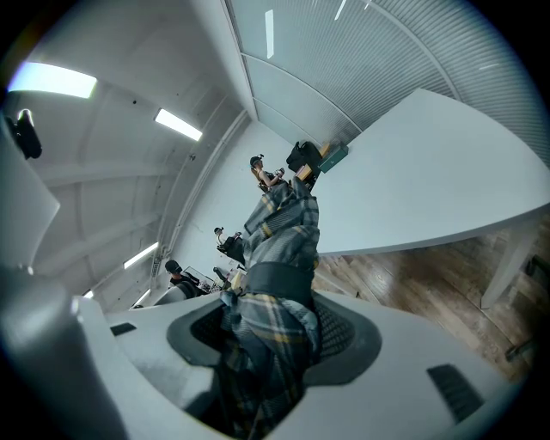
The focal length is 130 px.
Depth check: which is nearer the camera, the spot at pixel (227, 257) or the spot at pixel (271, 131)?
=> the spot at pixel (271, 131)
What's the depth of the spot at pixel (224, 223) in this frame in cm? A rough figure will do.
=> 364 cm
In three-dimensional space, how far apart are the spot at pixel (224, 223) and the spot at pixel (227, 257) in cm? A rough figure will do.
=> 110 cm
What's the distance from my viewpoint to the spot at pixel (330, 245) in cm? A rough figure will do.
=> 41 cm
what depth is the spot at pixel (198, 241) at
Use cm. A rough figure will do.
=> 380 cm
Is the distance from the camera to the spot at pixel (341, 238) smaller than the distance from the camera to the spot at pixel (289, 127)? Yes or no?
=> yes
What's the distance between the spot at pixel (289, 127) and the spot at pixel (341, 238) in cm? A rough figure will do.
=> 266 cm
